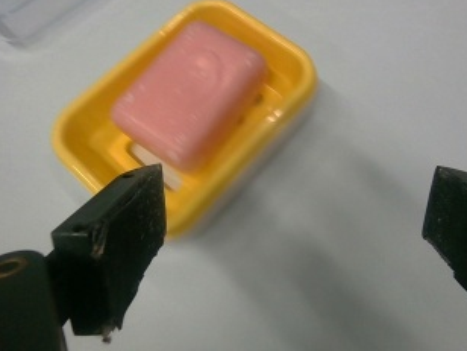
the pink soap bar aperture needed ... 0.076 m
camera depth of the pink soap bar ... 0.165 m
